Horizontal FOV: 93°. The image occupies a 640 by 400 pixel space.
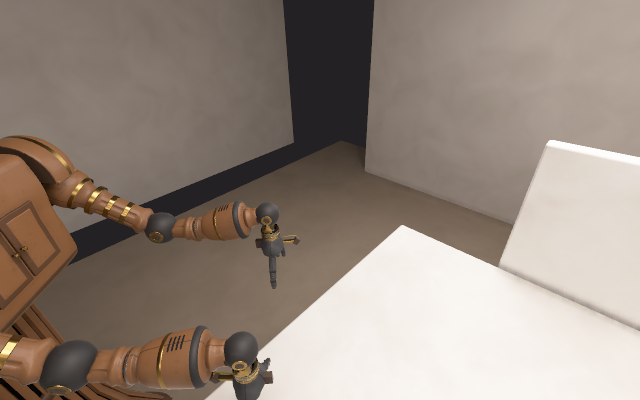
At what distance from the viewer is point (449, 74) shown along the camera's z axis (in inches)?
102.34

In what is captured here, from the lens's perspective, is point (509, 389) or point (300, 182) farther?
point (300, 182)

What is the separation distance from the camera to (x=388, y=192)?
3284 mm

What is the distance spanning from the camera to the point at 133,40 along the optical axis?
2.67 metres

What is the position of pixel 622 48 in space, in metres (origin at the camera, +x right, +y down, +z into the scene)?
(1.841, -0.922, 1.864)

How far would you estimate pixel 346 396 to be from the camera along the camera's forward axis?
36.56 inches

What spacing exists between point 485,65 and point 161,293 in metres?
2.99

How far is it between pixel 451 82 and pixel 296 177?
1.88m

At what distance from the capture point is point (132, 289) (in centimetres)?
224.2

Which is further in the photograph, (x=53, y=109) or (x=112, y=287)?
(x=53, y=109)

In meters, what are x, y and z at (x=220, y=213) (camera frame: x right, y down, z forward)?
(-0.302, 0.041, 0.930)

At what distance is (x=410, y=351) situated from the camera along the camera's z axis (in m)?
1.04

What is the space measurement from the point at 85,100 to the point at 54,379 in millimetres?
2734

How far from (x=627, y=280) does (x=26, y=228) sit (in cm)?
179.8

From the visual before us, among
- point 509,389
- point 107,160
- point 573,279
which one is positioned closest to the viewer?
point 509,389

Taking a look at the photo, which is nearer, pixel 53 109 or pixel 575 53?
pixel 575 53

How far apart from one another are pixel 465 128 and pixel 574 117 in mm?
744

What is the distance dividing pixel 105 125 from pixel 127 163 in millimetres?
396

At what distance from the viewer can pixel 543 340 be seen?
3.486ft

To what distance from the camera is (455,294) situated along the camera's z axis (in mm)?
1238

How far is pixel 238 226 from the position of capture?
916mm

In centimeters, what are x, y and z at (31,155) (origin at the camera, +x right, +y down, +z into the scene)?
(-72.5, -11.2, 77.0)

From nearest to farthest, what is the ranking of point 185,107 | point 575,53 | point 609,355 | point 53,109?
point 609,355 → point 575,53 → point 53,109 → point 185,107
